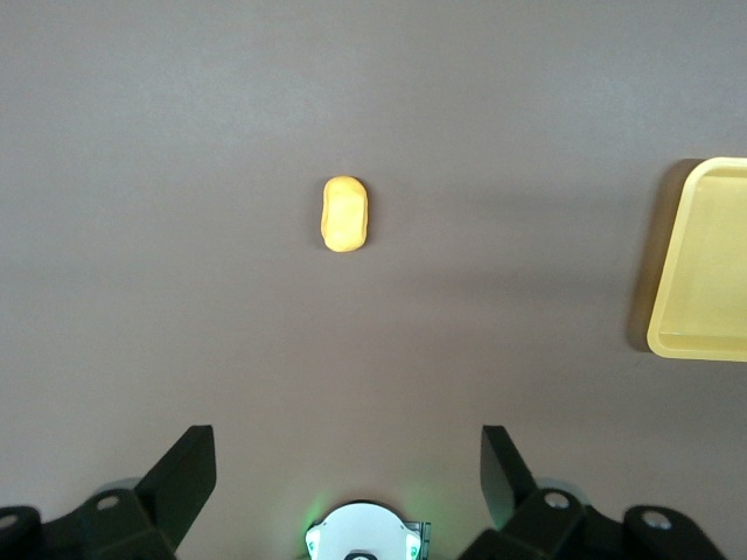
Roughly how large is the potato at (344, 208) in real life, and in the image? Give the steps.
Physical size ≈ 9.3 cm
Edges: (344, 175), (344, 252)
Size in pixels = 252 − 175 = 77 px
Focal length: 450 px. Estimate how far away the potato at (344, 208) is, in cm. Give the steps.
Distance = focal length × physical size / size in pixels = 450 × 9.3 / 77 = 54.4 cm
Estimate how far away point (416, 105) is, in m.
0.55
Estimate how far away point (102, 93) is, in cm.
55.2
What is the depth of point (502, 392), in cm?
65.1
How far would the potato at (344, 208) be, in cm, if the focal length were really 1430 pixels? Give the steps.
Distance = focal length × physical size / size in pixels = 1430 × 9.3 / 77 = 172.7 cm
